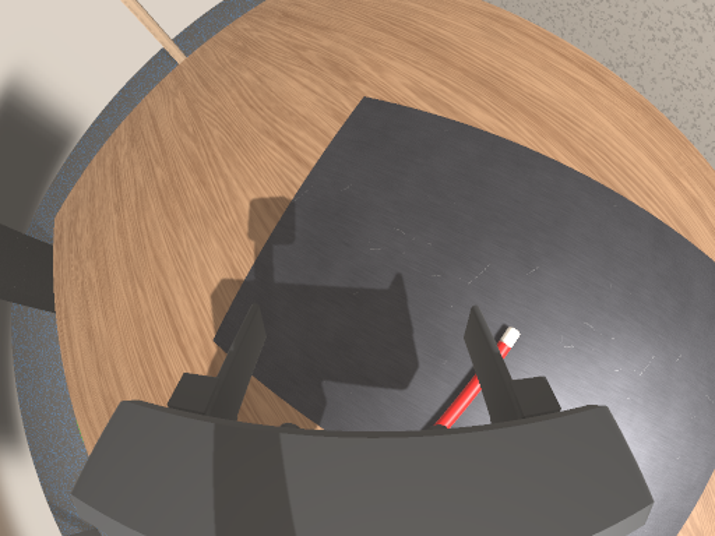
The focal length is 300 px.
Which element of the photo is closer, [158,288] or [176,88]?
[158,288]

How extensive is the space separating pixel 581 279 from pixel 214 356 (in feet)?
0.969

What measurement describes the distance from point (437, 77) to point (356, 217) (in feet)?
0.561

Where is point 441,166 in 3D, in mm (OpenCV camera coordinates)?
(66, -79, 224)

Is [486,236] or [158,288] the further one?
[158,288]

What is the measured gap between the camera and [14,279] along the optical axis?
124.0 centimetres

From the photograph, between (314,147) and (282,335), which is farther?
(314,147)

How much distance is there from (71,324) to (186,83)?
1.413ft

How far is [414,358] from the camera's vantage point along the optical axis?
193 millimetres

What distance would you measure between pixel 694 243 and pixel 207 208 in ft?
1.544

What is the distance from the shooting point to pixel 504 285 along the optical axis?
18.9 centimetres

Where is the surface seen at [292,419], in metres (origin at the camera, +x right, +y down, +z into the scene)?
(-0.048, 0.113, 0.204)

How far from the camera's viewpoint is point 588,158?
195 millimetres

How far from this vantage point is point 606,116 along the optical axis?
0.198 meters

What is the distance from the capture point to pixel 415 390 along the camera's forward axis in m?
0.187

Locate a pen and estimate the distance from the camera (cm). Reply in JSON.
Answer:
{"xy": [472, 384], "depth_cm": 17.1}

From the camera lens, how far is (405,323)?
20.1 cm

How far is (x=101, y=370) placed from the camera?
0.275 meters
